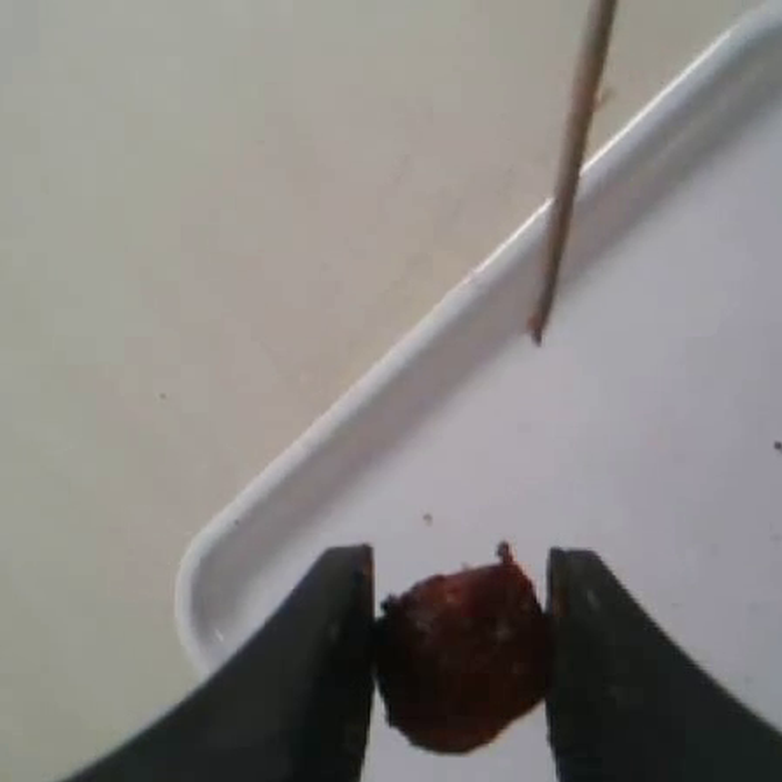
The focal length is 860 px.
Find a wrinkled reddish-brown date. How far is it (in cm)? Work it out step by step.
Position in the image: (463, 644)
Endpoints: (426, 579), (497, 733)
Size in the image = sqrt((497 - 426)^2 + (733 - 579)^2) = 170 px
Actual size: about 2.2 cm
Distance = focal length * actual size / size in the image = 860 * 2.2 / 170 = 11.1 cm
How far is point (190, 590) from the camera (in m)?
0.27
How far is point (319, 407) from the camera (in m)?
0.26
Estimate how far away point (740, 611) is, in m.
0.22
